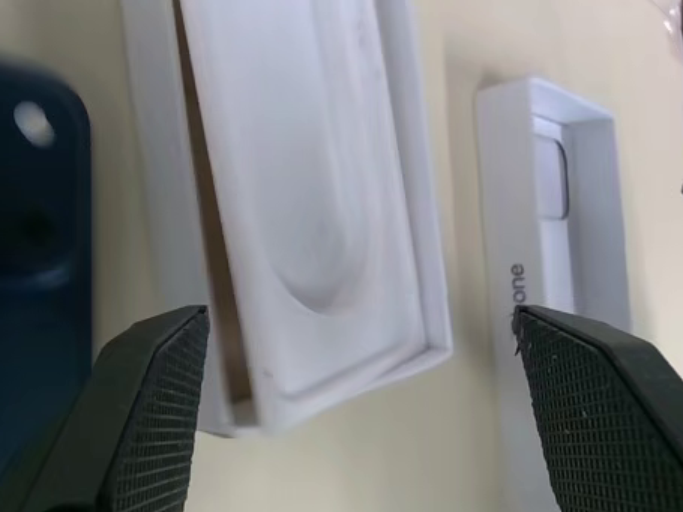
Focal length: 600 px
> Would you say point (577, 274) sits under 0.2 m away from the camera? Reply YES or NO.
NO
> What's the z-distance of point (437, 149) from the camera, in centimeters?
About 23.0 cm.
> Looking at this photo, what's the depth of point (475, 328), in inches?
Depth: 9.5 in.
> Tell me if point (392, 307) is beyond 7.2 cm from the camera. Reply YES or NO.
YES
